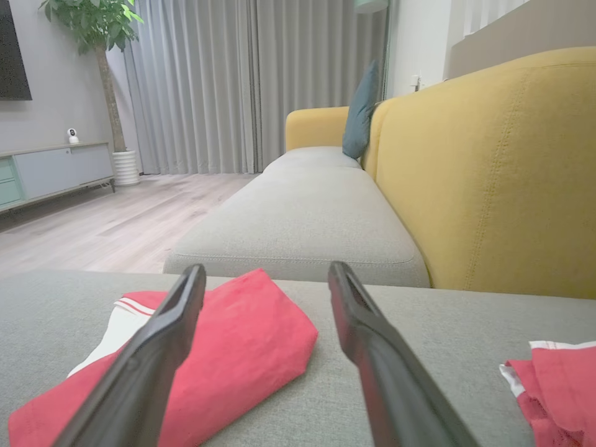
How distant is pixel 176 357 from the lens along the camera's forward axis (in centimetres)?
7.7

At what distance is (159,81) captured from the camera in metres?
3.64

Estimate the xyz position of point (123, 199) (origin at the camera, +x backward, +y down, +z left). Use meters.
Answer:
(-2.607, -0.219, 1.559)

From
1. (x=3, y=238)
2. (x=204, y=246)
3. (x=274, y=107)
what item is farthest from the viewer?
(x=274, y=107)

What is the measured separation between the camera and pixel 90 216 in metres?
2.11

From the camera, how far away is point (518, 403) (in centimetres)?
23.2

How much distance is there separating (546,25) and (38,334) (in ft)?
4.18

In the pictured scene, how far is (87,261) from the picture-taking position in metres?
1.37

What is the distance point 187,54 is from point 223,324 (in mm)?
4036

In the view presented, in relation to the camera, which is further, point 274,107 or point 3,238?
point 274,107

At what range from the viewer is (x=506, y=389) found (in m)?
0.25

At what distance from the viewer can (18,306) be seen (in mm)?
363

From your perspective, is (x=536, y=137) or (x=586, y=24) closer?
(x=536, y=137)

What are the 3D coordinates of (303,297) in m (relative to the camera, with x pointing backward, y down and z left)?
(-0.387, 0.095, -0.007)

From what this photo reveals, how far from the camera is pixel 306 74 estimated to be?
3.50 metres

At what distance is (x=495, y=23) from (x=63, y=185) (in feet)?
9.30

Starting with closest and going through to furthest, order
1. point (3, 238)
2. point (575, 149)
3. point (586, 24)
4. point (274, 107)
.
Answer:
point (575, 149) → point (586, 24) → point (3, 238) → point (274, 107)

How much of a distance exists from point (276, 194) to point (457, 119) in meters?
0.53

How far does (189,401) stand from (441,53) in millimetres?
1937

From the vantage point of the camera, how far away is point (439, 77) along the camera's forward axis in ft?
5.52

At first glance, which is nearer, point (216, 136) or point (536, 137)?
point (536, 137)

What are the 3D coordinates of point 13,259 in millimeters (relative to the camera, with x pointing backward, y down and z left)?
(-1406, 179, 1484)

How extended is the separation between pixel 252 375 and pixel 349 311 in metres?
0.17
